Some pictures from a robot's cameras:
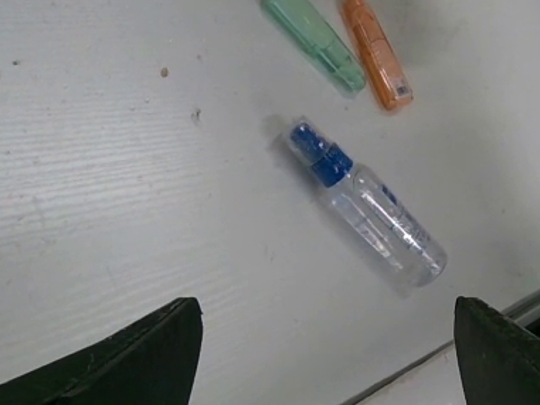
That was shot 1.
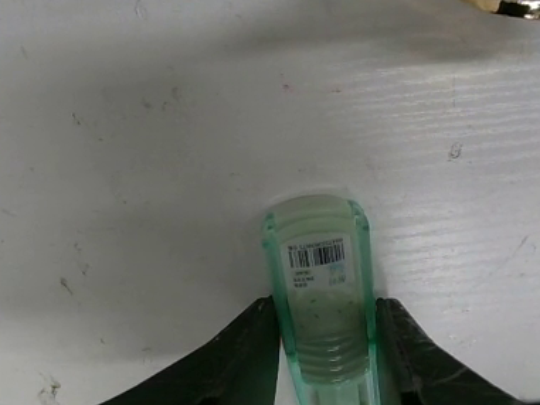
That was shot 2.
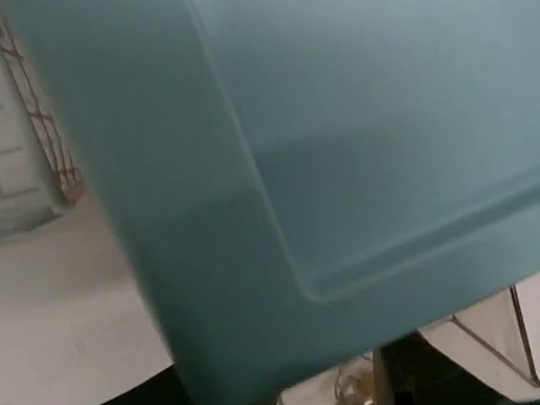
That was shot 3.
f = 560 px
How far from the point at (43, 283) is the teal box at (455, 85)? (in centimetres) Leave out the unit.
17.6
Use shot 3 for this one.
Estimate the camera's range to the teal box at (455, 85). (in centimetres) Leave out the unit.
5.8
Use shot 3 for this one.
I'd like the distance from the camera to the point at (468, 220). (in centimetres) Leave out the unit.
6.0
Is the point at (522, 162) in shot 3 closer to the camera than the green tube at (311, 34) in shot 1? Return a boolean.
true
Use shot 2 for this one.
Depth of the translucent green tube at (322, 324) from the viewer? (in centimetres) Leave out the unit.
13.7
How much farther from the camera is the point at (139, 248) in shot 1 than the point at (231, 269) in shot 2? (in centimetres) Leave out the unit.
13.6
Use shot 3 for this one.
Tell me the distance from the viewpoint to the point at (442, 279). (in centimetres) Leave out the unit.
5.9
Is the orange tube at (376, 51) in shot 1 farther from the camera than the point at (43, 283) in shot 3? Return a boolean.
true
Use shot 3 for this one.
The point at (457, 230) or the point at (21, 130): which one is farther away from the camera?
point at (21, 130)
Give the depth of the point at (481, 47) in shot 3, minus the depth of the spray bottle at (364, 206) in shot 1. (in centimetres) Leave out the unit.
-27.6
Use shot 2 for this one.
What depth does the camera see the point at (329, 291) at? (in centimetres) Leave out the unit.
13.3
